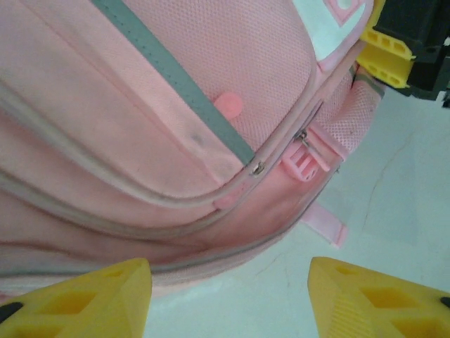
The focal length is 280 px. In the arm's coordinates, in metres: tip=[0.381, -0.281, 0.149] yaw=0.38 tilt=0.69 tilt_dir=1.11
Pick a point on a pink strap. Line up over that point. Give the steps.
Pink strap: at (318, 217)
Spot straight below the gripper: (140, 216)
Error right in the picture: about 0.187 m
Error up in the picture: about -0.022 m
Picture right, in the arm's axes = (cos(yaw), sin(yaw)) = (cos(0.38), sin(0.38)) = (0.929, 0.371)
Picture up, in the arm's axes = (-sin(yaw), cos(yaw)) = (-0.371, 0.929)
Move = error right * picture right + error up * picture up = 0.187 * (0.929, 0.371) + (-0.022) * (-0.371, 0.929) = (0.182, 0.049) m
Goal = tip + move = (0.381, -0.281) + (0.182, 0.049) = (0.563, -0.232) m
Length of the move = sqrt(0.182^2 + 0.049^2) = 0.188 m
Lined up already (within 0.02 m)? 0.188 >= 0.02, so no
